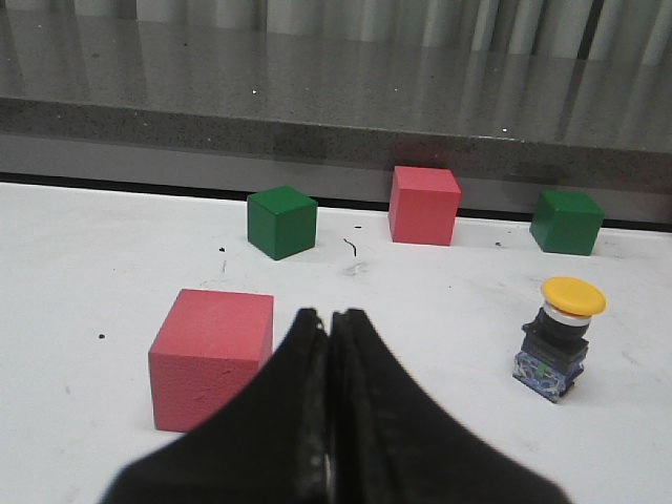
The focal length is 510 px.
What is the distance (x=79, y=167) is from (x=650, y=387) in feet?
1.893

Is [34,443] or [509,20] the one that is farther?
[509,20]

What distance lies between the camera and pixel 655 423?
1.092 feet

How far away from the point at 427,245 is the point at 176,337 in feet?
1.000

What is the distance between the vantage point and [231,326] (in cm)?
29.4

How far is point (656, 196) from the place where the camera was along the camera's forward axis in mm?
570

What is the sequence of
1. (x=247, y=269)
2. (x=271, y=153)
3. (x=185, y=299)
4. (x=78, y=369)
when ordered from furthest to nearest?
(x=271, y=153)
(x=247, y=269)
(x=78, y=369)
(x=185, y=299)

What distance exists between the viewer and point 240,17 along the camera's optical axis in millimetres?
1117

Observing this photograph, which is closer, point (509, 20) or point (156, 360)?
point (156, 360)

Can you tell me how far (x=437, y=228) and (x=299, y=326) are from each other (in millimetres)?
418

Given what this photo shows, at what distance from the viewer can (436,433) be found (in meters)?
0.071

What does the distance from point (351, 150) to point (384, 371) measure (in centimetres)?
47.8

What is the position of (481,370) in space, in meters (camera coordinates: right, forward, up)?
(0.102, 0.366, -0.100)

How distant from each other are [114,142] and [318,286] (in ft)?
0.947

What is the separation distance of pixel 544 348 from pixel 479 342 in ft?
0.211

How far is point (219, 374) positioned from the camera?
0.906 feet

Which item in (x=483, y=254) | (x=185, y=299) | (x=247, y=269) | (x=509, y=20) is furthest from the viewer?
(x=509, y=20)

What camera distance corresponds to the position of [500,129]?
0.573 m

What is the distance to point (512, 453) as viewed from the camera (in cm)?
30.5

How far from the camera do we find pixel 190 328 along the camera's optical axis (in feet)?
0.949

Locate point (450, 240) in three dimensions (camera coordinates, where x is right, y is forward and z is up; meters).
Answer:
(0.116, 0.523, -0.012)

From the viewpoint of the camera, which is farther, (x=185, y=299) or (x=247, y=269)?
(x=247, y=269)

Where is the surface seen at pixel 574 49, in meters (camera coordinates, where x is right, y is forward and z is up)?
(0.515, 1.123, 0.387)
